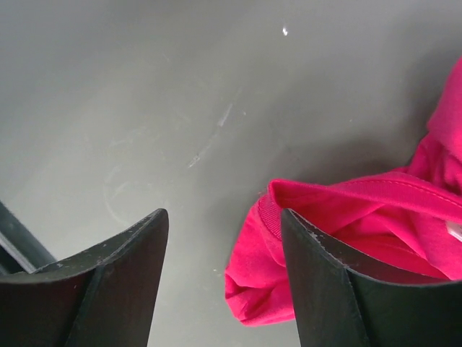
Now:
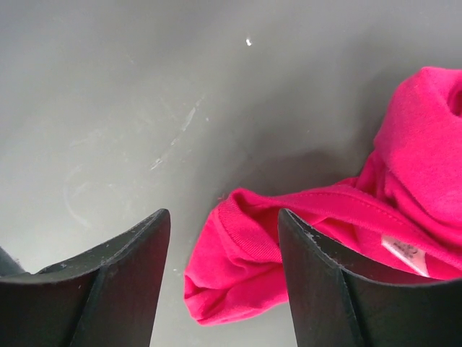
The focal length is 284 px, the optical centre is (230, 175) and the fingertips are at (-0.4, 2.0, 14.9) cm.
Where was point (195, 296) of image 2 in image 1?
[237, 295]
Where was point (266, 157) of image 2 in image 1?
[307, 148]
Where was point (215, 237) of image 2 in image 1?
[256, 234]
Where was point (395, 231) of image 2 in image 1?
[458, 217]
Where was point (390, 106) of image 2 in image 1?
[449, 83]
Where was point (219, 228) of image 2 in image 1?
[259, 224]
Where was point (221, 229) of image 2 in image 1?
[262, 225]
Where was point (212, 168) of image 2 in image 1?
[251, 162]
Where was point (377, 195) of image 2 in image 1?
[435, 182]
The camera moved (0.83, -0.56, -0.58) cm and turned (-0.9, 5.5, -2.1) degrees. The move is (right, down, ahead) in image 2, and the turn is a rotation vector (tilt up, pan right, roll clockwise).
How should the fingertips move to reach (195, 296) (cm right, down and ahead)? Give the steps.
Same point in image 1: (237, 295)
Lens distortion: small, but the parallax is too slight for a reliable depth
Depth ~ 18.6 cm
Right of the camera = (x - centre x) * depth / focal length = (195 - 230) * 18.6 / 284 = -2.3 cm
Down from the camera = (y - centre y) * depth / focal length = (296 - 175) * 18.6 / 284 = 7.9 cm
From the fingertips = (right, down, depth) - fingertips = (-2.3, 7.9, 18.6) - (-0.4, 2.0, 14.9) = (-1.9, 5.9, 3.7) cm
Between the fingers? no
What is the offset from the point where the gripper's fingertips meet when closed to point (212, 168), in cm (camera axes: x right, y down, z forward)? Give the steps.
Same point in image 1: (251, 162)
Lens distortion: small
With the camera's turn undone = (251, 162) rotated by (0.9, -5.5, 2.1) degrees = (224, 158)
Disparity in x = 224 - 212 = 12 px
Pixels from centre = 224 - 230 = -6 px
Depth = (focal length * move right - pixels from centre * move ahead) / disparity = (284 * 0.83 - (-6) * (-0.58)) / 12 = (235.72 - 3.48) / 12 = 232.24 / 12 = 19.4 cm
Right of the camera = (x - centre x) * depth / focal length = (212 - 230) * 19.4 / 284 = -1.2 cm
Down from the camera = (y - centre y) * depth / focal length = (168 - 175) * 19.4 / 284 = -0.5 cm
From the fingertips = (right, down, depth) - fingertips = (-1.2, -0.5, 19.4) - (-0.4, 2.0, 14.9) = (-0.8, -2.5, 4.5) cm
Between the fingers? no
